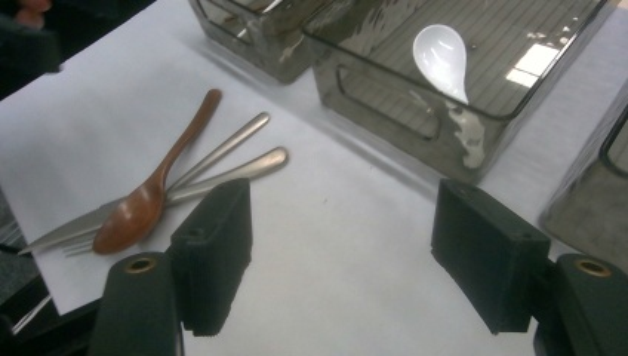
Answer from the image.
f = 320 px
[INFO] nearer of point 28,51 and point 588,42: Point 28,51
[INFO] deeper of point 599,198 and the brown wooden spoon near 151,195: The brown wooden spoon near 151,195
[INFO] distance point 588,42 to the brown wooden spoon near 151,195: 0.37 m
[INFO] depth at the white spoon near 445,58: 0.27 m
[INFO] point 511,149 depth estimate: 0.24 m
[INFO] range to point 234,160: 0.28 m
[INFO] distance camera to point 582,244: 0.19 m
